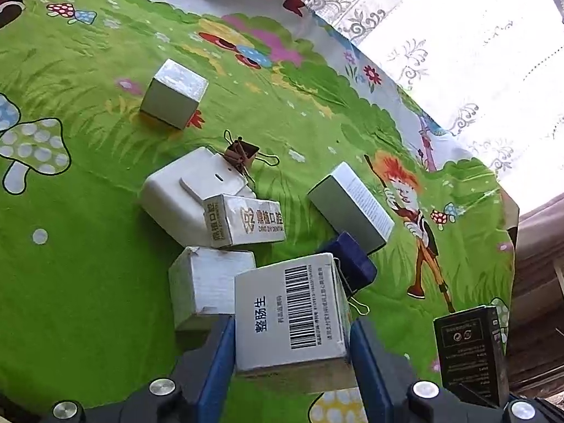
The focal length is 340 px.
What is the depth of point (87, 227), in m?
0.179
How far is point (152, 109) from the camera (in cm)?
24.8
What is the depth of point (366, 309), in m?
0.301
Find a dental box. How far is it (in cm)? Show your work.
Position in the image: (245, 221)
Edge pixels: (241, 196), (246, 245)
Span in the image = sqrt((246 - 241)^2 + (245 - 196)^2) = 49 px
Actual span ≈ 3.1 cm
Depth = focal length * actual span / span in the image = 340 * 3.1 / 49 = 21.5 cm
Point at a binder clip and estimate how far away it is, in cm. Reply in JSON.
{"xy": [243, 154], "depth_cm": 25.8}
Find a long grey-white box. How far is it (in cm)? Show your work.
Position in the image: (350, 209)
Edge pixels: (325, 178), (383, 246)
Span in the image = sqrt((383 - 325)^2 + (246 - 178)^2) = 89 px
Actual span ≈ 8.4 cm
Depth = focal length * actual span / span in the image = 340 * 8.4 / 89 = 32.1 cm
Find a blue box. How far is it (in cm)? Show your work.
Position in the image: (350, 259)
Edge pixels: (331, 241), (365, 287)
Span in the image = sqrt((365 - 331)^2 + (287 - 241)^2) = 57 px
Actual span ≈ 4.9 cm
Depth = focal length * actual span / span in the image = 340 * 4.9 / 57 = 29.2 cm
